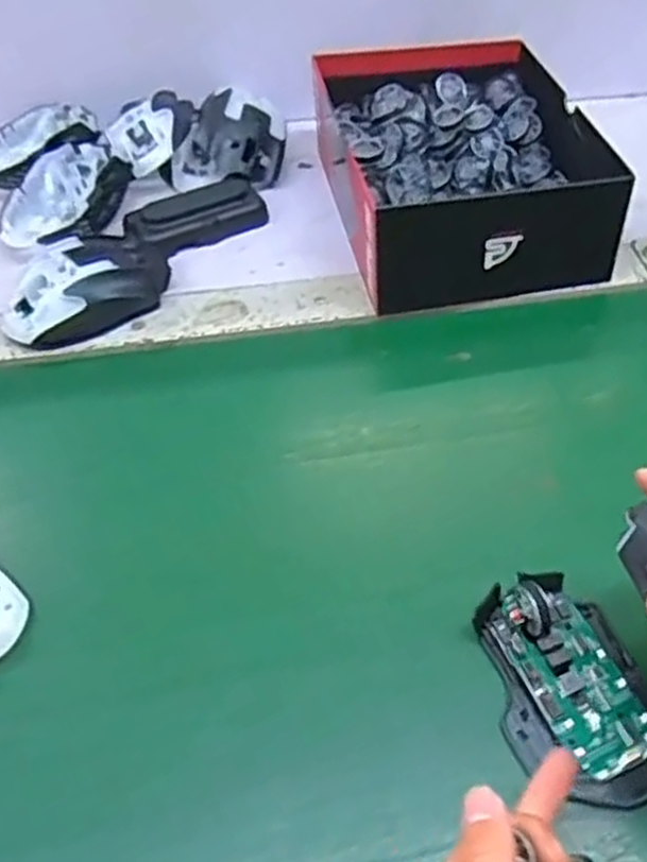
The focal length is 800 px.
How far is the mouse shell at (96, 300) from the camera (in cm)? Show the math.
Opposite edges: (1, 323), (170, 268)
Real span ≈ 12.5 cm
Span in pixels = √((170 - 1)² + (323 - 268)²) = 178 px
Depth = focal length × real span / span in pixels = 800 × 12.5 / 178 = 56.2 cm
